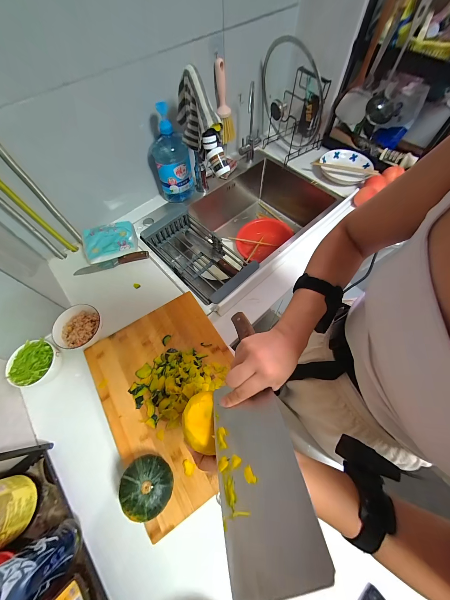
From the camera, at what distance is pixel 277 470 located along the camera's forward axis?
212mm

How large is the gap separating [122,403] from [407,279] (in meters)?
0.556

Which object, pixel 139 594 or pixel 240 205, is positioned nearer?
pixel 139 594

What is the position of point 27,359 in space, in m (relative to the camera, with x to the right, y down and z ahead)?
(-0.450, 0.136, 0.496)

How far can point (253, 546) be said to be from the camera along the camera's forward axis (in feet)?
0.601

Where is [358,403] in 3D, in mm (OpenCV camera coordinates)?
(203, 158, 332)

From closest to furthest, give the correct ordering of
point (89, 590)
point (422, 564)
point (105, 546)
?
point (422, 564) < point (89, 590) < point (105, 546)

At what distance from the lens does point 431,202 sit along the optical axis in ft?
0.816

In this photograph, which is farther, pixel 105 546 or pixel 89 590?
pixel 105 546

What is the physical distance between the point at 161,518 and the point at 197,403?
0.938ft

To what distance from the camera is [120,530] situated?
16.83 inches

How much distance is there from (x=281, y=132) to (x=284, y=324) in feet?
3.063

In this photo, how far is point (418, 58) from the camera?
2.005 feet

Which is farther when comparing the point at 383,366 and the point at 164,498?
the point at 164,498

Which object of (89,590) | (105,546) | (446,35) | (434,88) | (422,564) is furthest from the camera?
(434,88)

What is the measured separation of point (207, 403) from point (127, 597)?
382mm

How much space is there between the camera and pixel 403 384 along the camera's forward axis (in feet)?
0.778

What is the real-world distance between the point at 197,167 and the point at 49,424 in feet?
2.789

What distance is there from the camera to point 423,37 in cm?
56.7

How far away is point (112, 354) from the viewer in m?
0.539

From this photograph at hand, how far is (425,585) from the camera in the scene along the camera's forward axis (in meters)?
0.217

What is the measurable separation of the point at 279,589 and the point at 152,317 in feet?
1.672

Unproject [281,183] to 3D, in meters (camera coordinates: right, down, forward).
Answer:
(0.253, -0.521, 0.974)
